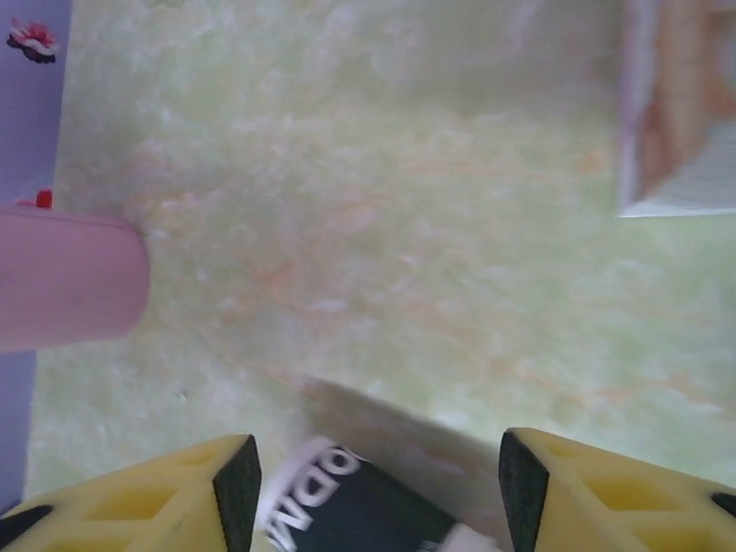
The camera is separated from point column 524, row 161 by 0.247 m.
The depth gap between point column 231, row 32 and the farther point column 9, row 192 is 0.115 m.
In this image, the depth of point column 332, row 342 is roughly 0.295 m.
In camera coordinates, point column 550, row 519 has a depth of 0.069 m.
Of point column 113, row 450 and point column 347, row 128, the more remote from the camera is point column 113, row 450.
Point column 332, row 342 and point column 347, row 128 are 0.140 m apart.
